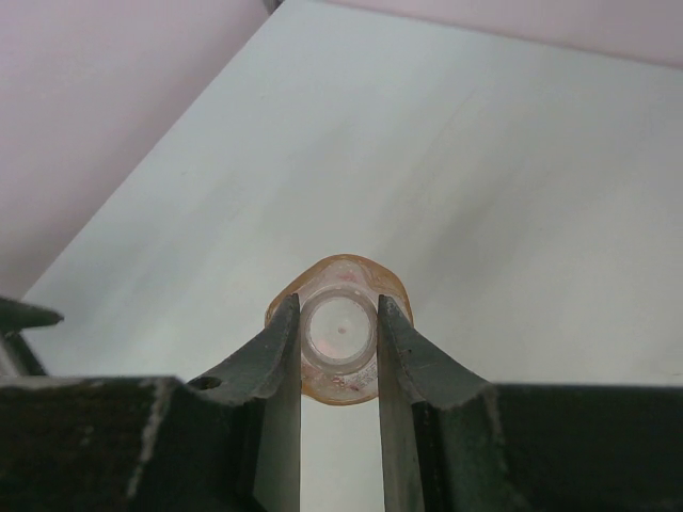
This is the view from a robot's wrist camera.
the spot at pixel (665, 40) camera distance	17.3 inches
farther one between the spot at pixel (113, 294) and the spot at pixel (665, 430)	the spot at pixel (113, 294)
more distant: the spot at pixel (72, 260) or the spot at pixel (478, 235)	the spot at pixel (72, 260)
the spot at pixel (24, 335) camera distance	23.6 inches
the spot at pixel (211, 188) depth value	23.5 inches
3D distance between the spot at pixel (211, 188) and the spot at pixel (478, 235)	14.8 inches
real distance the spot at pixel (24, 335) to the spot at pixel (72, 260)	4.8 inches
